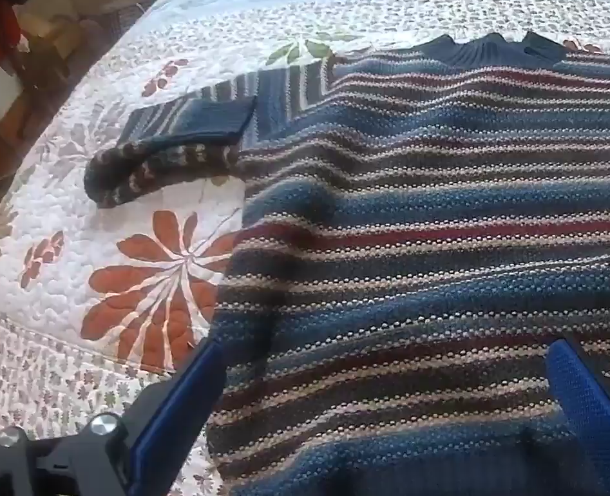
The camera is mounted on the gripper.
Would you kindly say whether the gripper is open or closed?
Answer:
The gripper is open, with its two blue fingers spread apart.
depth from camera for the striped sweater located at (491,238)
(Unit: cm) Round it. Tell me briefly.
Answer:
The striped sweater located at (491,238) appears at a camera distance of 26 cm.
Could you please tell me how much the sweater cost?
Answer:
I can't tell how much the sweater cost from the photo.
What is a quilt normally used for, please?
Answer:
Covering a bed and keeping warm.
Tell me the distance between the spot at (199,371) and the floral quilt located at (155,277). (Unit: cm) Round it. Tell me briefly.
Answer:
distance from the spot at (199,371) to the floral quilt located at (155,277) is roughly 24 cm
